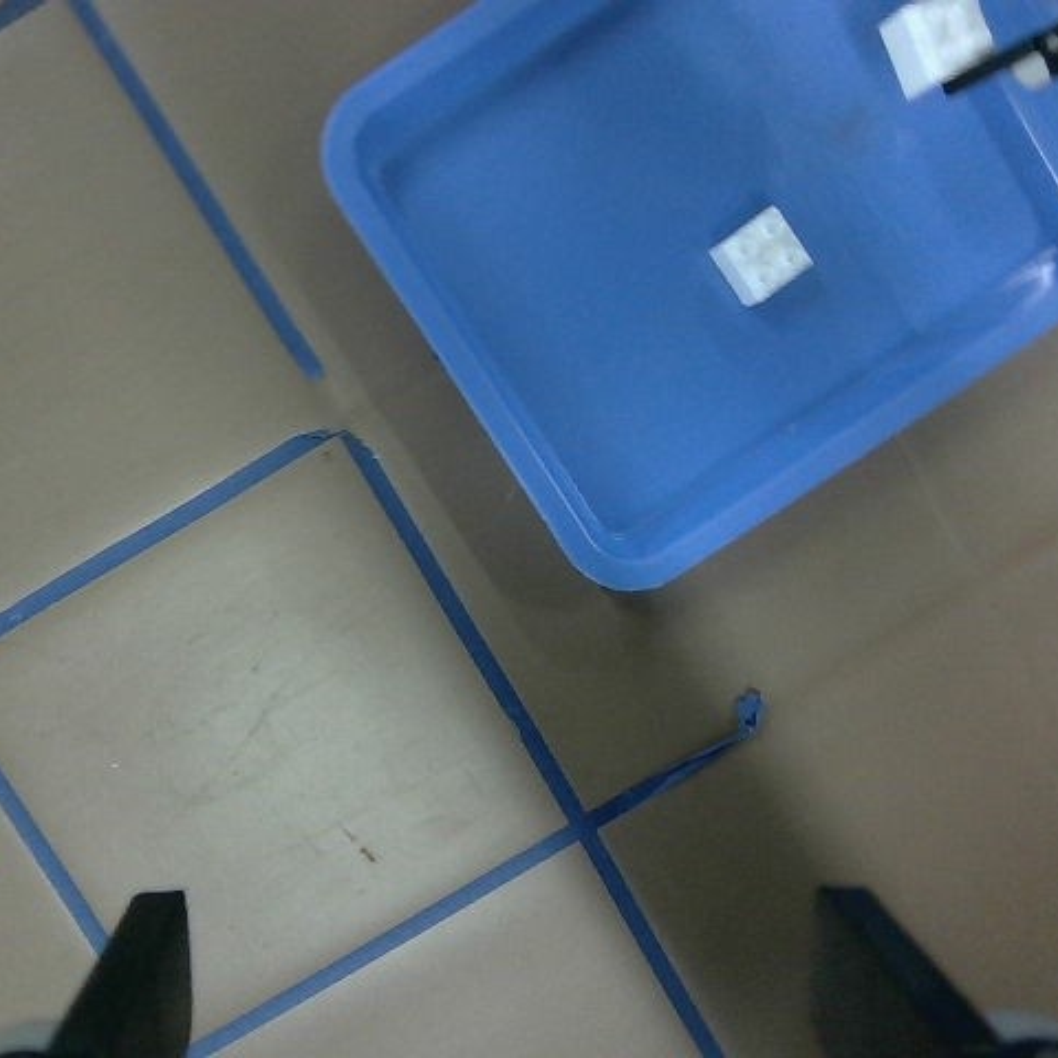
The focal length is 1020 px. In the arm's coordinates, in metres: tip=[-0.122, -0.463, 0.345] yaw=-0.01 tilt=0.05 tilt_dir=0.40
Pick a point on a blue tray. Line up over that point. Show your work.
Blue tray: at (541, 170)
Going straight down, the gripper lands at: (421, 587)
Offset right in the picture ≈ 0.060 m
Offset up in the picture ≈ 0.203 m
Picture right, in the arm's axes = (cos(yaw), sin(yaw)) = (cos(-0.01), sin(-0.01)) = (1.000, -0.010)
Picture up, in the arm's axes = (-sin(yaw), cos(yaw)) = (0.010, 1.000)
Move = offset right * picture right + offset up * picture up = 0.060 * (1.000, -0.010) + 0.203 * (0.010, 1.000) = (0.062, 0.202) m
Target = tip + move = (-0.122, -0.463) + (0.062, 0.202) = (-0.060, -0.261) m
Distance to move = sqrt(0.062^2 + 0.202^2) = 0.211 m
Lined up before the move (within 0.02 m)? 0.211 >= 0.02, so no
